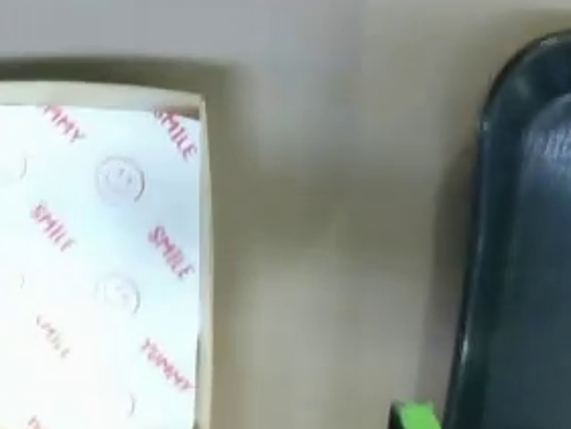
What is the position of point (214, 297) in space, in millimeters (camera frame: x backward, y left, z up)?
(-254, 24, -29)

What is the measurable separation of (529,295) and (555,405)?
0.146 feet

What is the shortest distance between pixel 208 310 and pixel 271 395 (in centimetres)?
4.7

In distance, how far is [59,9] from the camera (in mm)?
231

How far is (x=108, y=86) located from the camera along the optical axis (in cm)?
23.2

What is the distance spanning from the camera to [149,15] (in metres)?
0.229

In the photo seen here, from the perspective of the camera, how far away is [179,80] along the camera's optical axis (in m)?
0.236

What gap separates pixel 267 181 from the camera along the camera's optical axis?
24.2 cm

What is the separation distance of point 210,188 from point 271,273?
0.124 feet

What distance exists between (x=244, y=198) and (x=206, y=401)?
73mm

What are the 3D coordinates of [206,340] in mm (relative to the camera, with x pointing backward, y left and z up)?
(-246, 26, -43)

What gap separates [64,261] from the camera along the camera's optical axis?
0.839 ft

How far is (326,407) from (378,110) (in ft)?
0.354

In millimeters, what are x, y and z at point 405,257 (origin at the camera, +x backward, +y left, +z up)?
(-245, -40, -14)

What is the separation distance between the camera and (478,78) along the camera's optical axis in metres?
0.226

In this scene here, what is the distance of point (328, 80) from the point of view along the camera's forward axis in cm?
23.0

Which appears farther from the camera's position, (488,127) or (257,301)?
(257,301)

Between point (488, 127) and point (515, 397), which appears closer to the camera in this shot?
point (488, 127)

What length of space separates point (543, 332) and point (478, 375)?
0.089ft

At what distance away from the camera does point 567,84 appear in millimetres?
214
